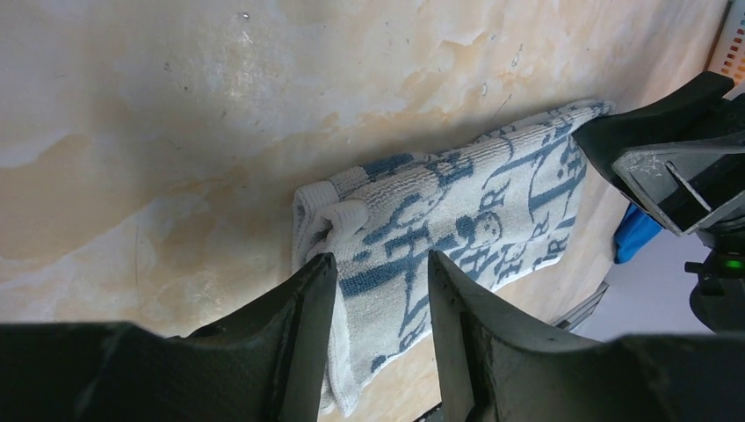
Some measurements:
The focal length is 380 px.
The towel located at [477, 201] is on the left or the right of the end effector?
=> Right
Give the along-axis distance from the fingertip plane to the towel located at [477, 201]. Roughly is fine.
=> 5 centimeters
